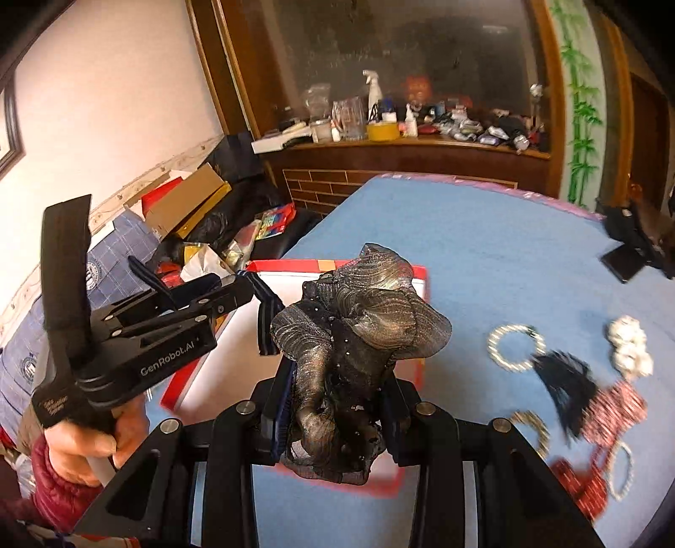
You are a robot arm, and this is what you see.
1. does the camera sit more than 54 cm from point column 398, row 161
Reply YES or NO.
YES
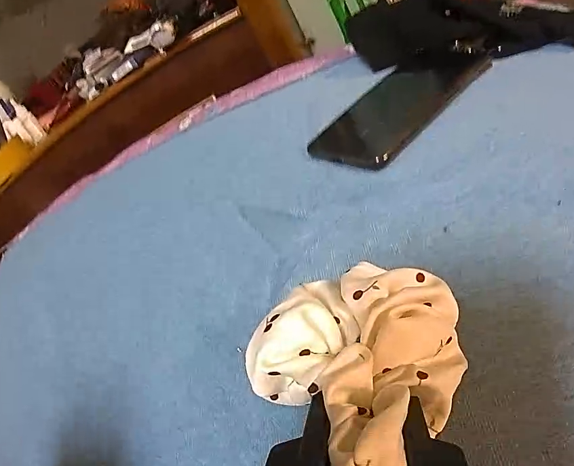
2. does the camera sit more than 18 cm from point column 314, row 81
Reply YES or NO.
YES
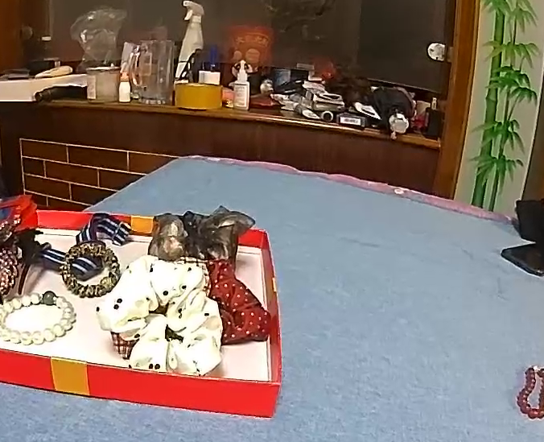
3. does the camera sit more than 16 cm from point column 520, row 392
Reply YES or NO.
YES
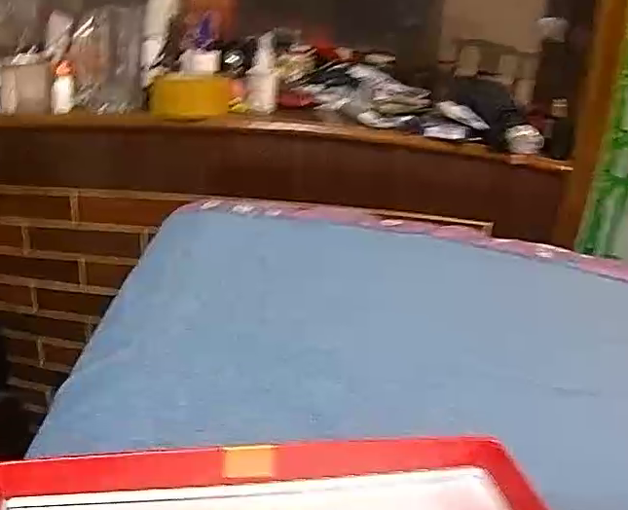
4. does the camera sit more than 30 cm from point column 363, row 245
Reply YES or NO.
YES
